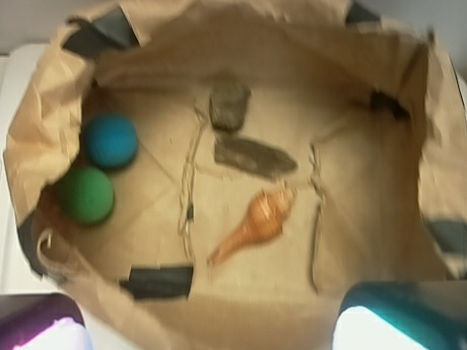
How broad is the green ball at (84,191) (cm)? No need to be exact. Roughly 4 cm.
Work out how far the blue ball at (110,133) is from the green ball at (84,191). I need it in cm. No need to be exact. Roughly 5 cm.
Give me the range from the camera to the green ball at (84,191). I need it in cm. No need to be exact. Roughly 24 cm.
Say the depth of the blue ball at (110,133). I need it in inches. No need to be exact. Roughly 10 in.
